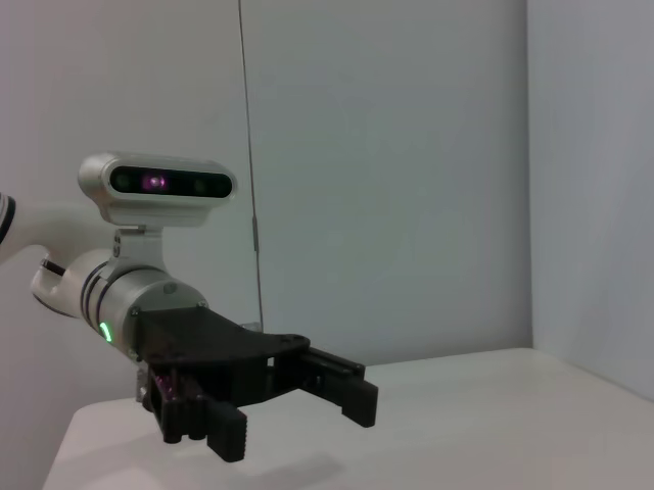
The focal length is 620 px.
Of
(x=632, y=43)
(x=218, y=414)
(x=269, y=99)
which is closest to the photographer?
(x=218, y=414)

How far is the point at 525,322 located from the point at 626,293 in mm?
217

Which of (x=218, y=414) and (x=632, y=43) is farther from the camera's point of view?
(x=632, y=43)

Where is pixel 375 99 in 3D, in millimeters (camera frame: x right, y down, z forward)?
(53, -187, 786)

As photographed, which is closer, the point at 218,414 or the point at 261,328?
the point at 218,414

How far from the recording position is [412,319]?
0.85 m

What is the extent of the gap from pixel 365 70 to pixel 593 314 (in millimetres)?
407

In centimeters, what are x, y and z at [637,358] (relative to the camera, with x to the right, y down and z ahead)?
(33.3, 12.3, 68.6)

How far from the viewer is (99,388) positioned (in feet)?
2.54

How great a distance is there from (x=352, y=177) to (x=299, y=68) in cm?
14.8

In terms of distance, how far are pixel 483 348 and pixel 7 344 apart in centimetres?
61.7

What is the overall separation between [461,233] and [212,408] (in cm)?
60.1

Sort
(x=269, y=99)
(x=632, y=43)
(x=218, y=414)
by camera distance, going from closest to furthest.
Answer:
(x=218, y=414) < (x=632, y=43) < (x=269, y=99)

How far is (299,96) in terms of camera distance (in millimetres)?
764

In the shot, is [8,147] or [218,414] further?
[8,147]

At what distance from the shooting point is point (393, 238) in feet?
2.71

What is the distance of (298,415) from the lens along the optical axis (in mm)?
680

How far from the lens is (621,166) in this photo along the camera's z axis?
674mm

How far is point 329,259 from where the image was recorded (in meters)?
0.81

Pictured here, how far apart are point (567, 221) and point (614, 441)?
11.46 inches

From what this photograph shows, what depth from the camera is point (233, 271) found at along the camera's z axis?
0.79m

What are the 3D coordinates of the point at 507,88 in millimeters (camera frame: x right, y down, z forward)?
(230, -210, 825)

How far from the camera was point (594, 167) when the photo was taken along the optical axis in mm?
717
